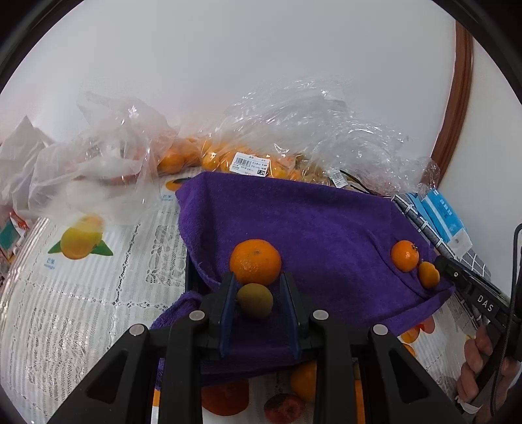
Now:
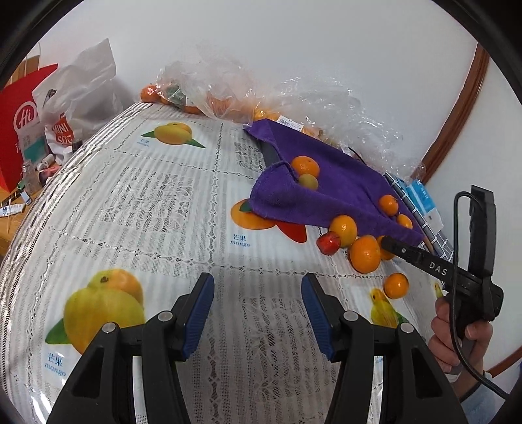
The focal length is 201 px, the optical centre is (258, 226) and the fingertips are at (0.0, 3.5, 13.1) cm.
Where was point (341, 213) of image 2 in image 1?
[303, 361]
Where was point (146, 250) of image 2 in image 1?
out of view
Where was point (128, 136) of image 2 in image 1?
[37, 256]
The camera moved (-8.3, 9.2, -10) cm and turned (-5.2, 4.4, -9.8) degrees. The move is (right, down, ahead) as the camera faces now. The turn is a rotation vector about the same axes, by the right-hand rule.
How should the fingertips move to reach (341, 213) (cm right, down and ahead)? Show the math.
In image 1: (303, 361)
Lens distortion: too large to triangulate
Estimated depth ≈ 21.3 cm
Right of the camera ≈ 9.4 cm
Down from the camera ≈ -1.4 cm
From the fingertips = (right, down, depth) - fingertips = (9.4, -1.4, 21.3) - (0.0, 3.5, 13.1) = (9.4, -4.9, 8.2) cm
Between the fingers? no
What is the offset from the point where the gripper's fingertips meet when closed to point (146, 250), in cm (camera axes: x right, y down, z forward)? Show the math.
In image 1: out of view, so can't triangulate
Estimated depth ≈ 12.4 cm
Right of the camera ≈ -7.8 cm
Down from the camera ≈ 1.7 cm
From the fingertips = (right, down, depth) - fingertips = (-7.8, 1.7, 12.4) - (0.0, 3.5, 13.1) = (-7.8, -1.8, -0.7) cm
Between the fingers? no
